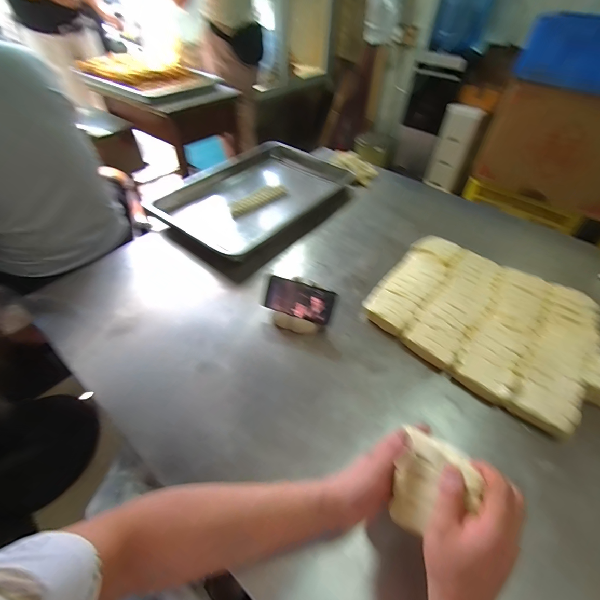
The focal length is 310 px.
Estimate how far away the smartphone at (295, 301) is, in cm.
68.1
